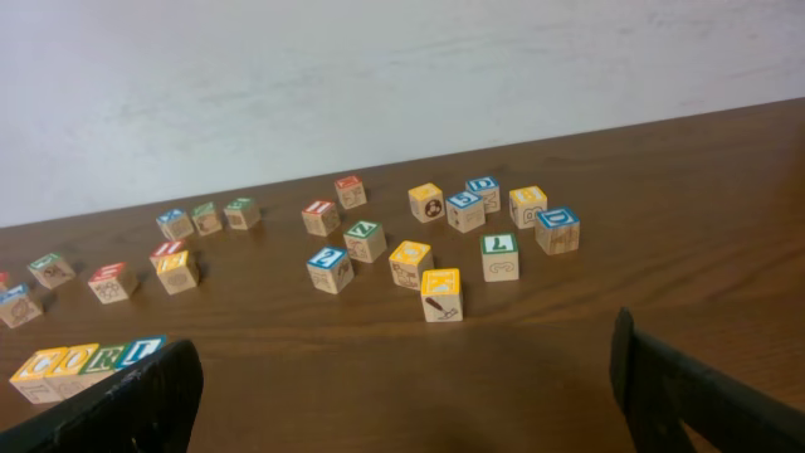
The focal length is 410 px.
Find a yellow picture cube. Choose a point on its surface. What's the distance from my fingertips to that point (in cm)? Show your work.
Where the fingertips would meet: at (397, 374), depth ≈ 9.5 cm
Yellow picture cube: at (440, 292), depth ≈ 31.8 cm
Forward = object depth − fingertip depth = 31.8 − 9.5 = 22.3 cm
Right of the fingertips ≈ 3.3 cm
Down from the fingertips ≈ 1.8 cm
Total distance = √(forward² + right² + down²) = √(22.3² + 3.3² + 1.8²) = 22.6 cm
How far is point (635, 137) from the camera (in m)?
0.55
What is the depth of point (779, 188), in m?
0.41
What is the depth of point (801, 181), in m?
0.41
